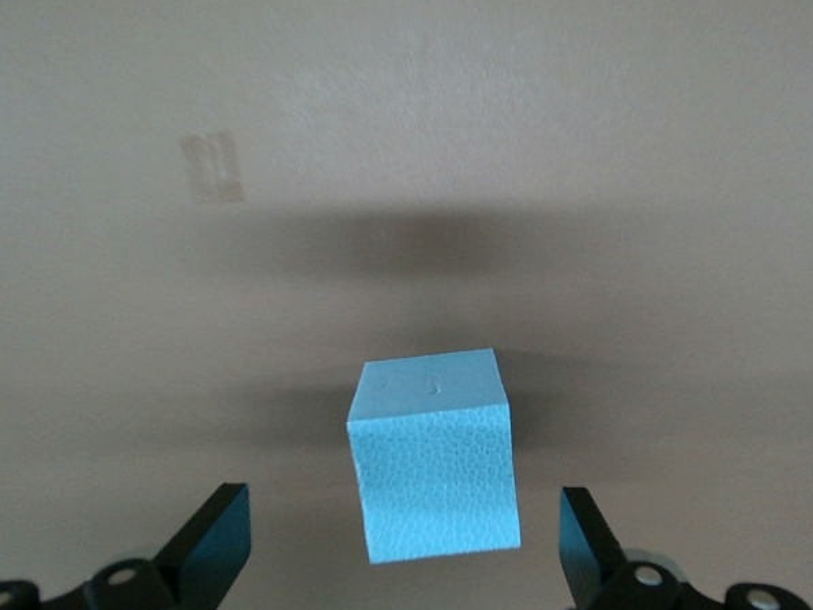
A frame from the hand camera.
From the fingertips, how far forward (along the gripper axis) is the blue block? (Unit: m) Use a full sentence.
The blue block lies ahead of the gripper tips, along the gripper axis, by 0.033 m.
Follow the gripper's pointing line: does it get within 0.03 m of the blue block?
Yes.
